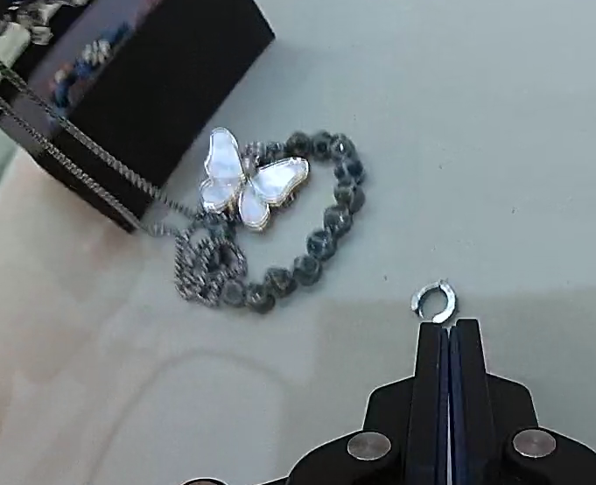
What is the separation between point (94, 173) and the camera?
0.659 feet

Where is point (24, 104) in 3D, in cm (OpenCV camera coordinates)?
(-14.8, -6.6, 25.2)

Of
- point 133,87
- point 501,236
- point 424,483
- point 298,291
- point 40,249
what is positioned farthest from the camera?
point 40,249

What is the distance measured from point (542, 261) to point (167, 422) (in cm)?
13.0

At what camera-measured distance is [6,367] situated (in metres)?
0.228

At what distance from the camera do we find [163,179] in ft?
0.749

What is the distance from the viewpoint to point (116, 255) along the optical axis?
22.2 centimetres

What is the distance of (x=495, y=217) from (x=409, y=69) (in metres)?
0.074

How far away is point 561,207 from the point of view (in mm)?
140

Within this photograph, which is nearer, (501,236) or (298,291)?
(501,236)

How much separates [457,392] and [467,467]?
21 millimetres

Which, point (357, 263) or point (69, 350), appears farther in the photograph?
point (69, 350)

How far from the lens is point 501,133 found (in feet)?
0.528

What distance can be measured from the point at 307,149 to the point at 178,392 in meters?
0.097

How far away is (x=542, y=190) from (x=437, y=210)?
33 millimetres

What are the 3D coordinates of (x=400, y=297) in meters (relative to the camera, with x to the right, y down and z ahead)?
(0.029, 0.016, 0.153)

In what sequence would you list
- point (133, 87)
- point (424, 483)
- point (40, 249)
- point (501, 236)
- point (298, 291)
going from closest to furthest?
point (424, 483) → point (501, 236) → point (298, 291) → point (133, 87) → point (40, 249)

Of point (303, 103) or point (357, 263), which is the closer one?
point (357, 263)

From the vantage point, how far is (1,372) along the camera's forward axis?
22.9 centimetres

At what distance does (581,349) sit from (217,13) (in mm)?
187

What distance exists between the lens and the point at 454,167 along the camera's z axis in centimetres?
16.4

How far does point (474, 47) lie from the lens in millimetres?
182

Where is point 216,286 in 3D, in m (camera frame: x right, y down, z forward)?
(-0.029, 0.015, 0.188)
